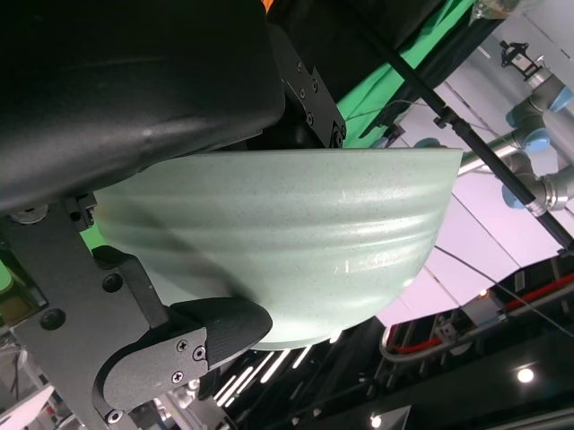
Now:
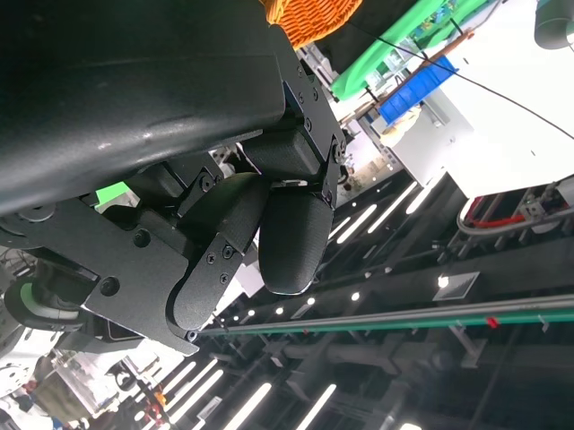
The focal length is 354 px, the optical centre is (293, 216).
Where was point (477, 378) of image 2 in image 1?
out of view
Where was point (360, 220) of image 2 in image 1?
[283, 355]
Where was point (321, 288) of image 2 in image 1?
out of view
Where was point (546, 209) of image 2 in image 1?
[458, 329]
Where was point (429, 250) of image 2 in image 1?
[356, 384]
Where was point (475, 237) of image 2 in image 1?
[400, 365]
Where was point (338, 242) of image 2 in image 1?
[262, 381]
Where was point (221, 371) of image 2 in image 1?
out of view
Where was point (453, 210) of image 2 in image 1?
[374, 339]
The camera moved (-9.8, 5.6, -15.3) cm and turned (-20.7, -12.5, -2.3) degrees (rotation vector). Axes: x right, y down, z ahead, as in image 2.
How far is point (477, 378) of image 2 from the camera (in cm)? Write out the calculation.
In image 1: out of view, so can't triangulate
Depth: about 339.6 cm
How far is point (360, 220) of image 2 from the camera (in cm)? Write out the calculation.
In image 1: (283, 355)
Lens distortion: small
With the camera's turn undone = (283, 355) rotated by (20.7, 12.5, 2.3) degrees = (357, 222)
Disparity in x = 357 - 360 = -3 px, too small to triangulate
Depth: about 658.5 cm
